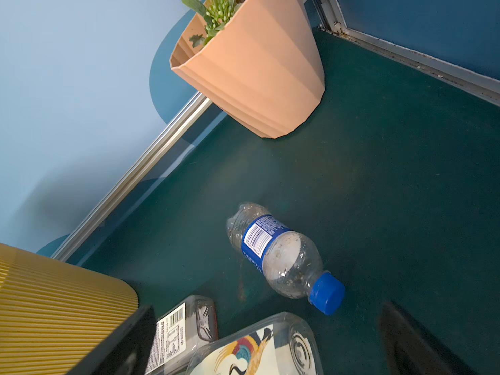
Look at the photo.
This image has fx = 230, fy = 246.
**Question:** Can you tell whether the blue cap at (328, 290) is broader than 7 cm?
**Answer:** no

